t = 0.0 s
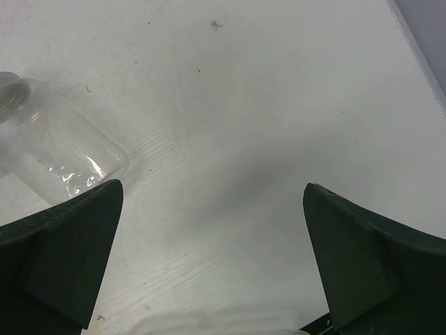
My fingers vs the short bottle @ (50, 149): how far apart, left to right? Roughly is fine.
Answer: left 161 millimetres
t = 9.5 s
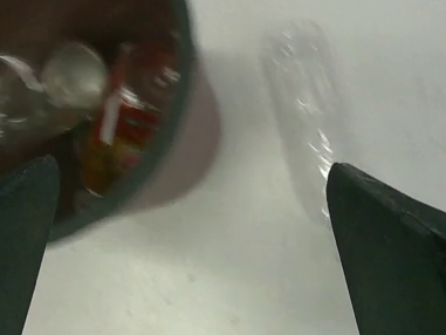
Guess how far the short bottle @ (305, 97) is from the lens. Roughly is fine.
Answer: 443 millimetres
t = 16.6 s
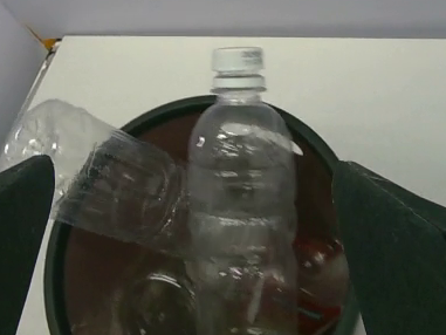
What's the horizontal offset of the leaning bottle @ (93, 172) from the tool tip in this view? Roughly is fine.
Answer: left 57 millimetres
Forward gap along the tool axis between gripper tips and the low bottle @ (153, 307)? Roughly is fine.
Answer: 17 millimetres
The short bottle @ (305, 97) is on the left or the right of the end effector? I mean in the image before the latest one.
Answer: right
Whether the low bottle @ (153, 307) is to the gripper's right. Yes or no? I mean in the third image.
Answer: no
